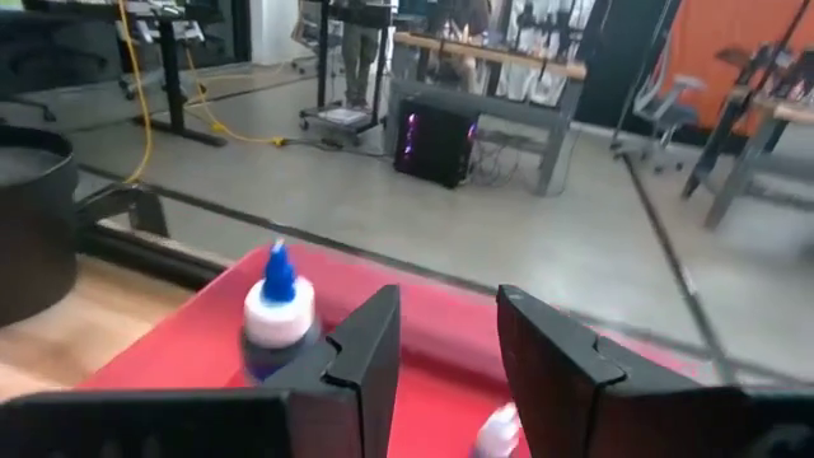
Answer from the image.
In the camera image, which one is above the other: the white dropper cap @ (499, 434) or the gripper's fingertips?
the gripper's fingertips

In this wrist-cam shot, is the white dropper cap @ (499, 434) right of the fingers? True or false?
true

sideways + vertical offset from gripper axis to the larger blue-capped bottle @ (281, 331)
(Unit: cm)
left 6.4cm, down 4.2cm

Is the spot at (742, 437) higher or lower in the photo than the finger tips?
lower

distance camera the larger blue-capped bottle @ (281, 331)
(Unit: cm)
approximately 16.7cm

